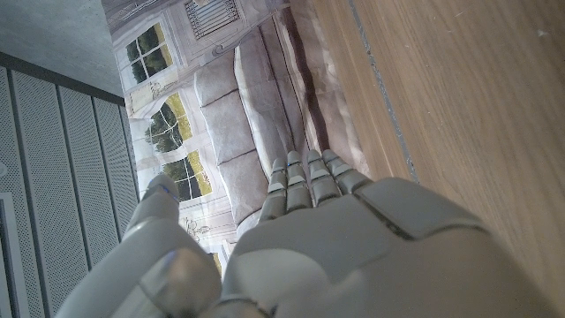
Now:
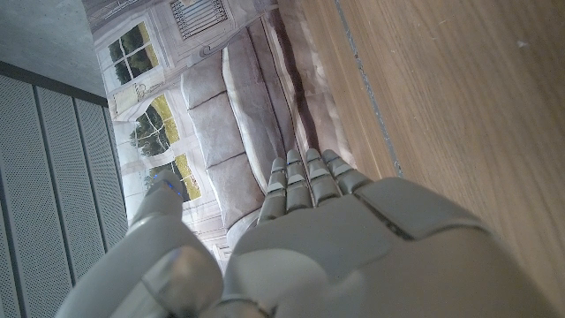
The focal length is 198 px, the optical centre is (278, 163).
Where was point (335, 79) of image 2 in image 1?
[347, 77]
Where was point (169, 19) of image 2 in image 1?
[183, 20]
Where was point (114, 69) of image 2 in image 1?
[131, 68]
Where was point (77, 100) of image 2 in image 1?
[95, 99]
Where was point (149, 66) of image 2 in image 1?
[164, 65]
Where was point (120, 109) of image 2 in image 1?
[136, 107]
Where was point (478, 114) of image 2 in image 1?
[495, 107]
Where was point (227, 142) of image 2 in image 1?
[238, 139]
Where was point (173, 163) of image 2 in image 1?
[185, 160]
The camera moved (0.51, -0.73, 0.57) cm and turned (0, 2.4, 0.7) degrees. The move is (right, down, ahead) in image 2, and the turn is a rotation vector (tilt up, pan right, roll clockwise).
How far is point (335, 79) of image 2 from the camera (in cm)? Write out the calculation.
Match in image 1: (347, 77)
Lens distortion: small, but non-square pixels can throw off triangulation
Estimated depth: about 53.7 cm
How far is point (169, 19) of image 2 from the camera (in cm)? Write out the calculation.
Match in image 1: (183, 20)
Lens distortion: small, but non-square pixels can throw off triangulation
Estimated depth: about 75.5 cm
